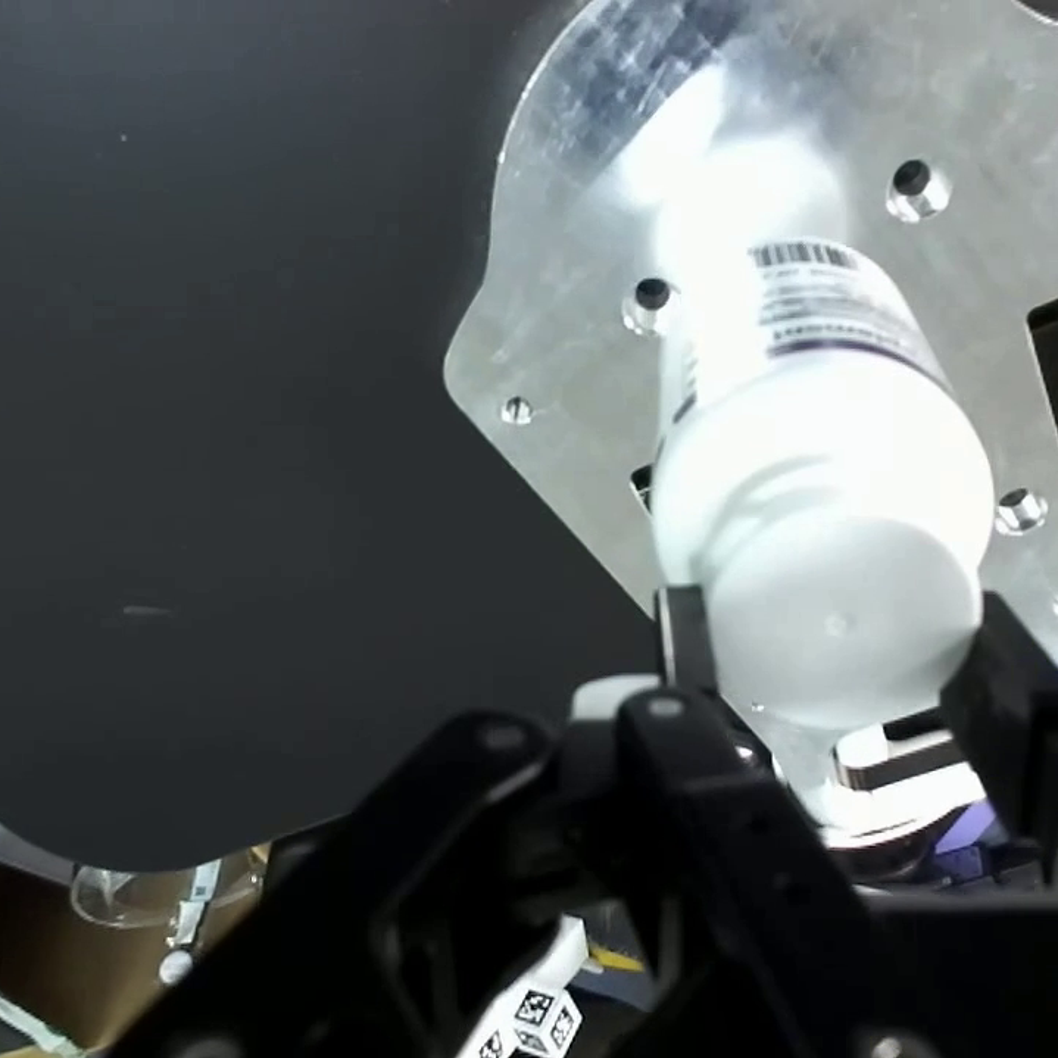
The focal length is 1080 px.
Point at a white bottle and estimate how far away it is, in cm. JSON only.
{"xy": [820, 502], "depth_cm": 15.2}
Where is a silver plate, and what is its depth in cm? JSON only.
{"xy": [970, 86], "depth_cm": 24.6}
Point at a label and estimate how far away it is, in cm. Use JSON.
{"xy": [807, 299], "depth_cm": 18.8}
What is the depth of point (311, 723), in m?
0.38
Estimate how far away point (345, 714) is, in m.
0.38
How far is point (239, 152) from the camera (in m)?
0.27
